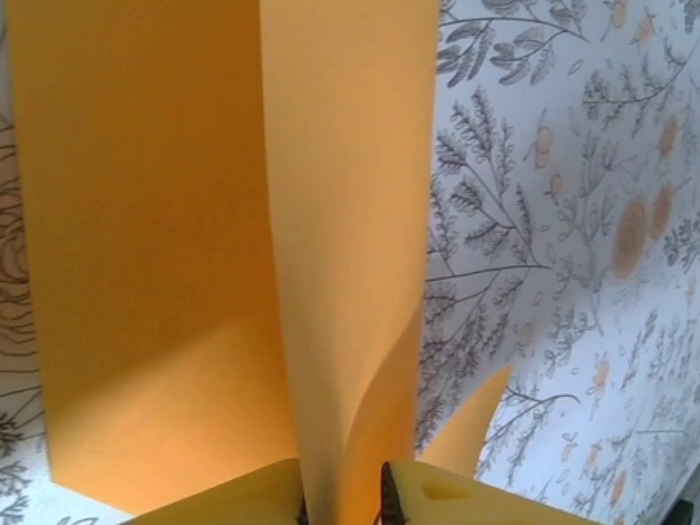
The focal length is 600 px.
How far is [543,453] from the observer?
0.255m

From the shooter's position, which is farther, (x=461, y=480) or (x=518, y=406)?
(x=518, y=406)

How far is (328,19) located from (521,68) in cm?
8.6

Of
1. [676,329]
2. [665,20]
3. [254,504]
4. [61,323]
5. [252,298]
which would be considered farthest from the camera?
[676,329]

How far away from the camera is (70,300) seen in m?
0.095

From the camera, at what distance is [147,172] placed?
0.097 meters

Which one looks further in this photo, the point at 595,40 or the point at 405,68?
the point at 595,40

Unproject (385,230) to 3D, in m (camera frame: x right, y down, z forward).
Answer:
(0.008, -0.007, 0.144)

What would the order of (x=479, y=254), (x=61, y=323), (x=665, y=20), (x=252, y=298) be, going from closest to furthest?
(x=61, y=323) < (x=252, y=298) < (x=479, y=254) < (x=665, y=20)

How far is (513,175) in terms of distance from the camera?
19.1 centimetres

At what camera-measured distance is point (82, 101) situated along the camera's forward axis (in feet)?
0.292

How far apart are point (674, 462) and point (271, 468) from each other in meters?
0.463

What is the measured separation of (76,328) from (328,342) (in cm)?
5.5

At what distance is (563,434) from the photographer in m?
0.269

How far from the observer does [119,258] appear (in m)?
0.098

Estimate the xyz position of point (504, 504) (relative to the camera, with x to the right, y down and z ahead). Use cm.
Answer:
(1.9, 3.0, 7.4)

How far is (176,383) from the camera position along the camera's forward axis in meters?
0.110

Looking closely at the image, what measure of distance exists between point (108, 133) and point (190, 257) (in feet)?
0.081

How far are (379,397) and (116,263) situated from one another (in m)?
0.081

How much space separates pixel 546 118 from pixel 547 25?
2.9cm

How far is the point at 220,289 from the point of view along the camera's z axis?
11.0cm

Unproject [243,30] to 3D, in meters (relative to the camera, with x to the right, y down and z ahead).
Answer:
(-0.018, -0.040, 0.102)

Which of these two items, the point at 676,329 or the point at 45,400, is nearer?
the point at 45,400
